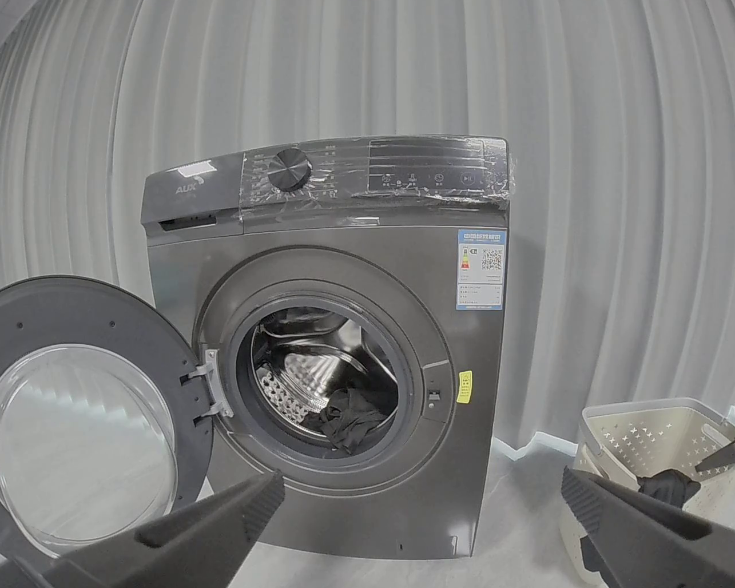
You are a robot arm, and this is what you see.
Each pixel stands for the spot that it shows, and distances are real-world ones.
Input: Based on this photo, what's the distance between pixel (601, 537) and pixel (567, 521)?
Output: approx. 73.8 cm
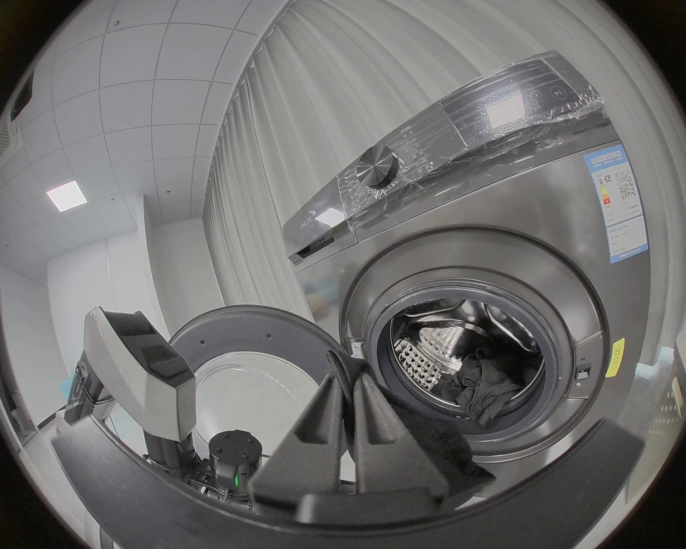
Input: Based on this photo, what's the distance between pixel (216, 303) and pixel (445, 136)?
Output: approx. 419.5 cm
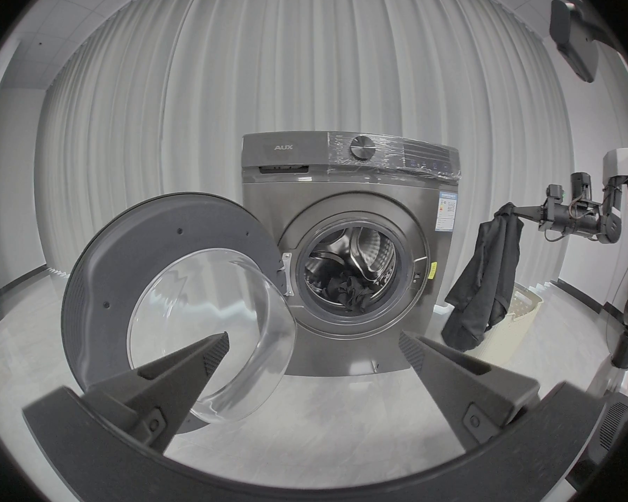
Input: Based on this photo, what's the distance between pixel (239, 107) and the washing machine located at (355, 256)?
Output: approx. 89.5 cm
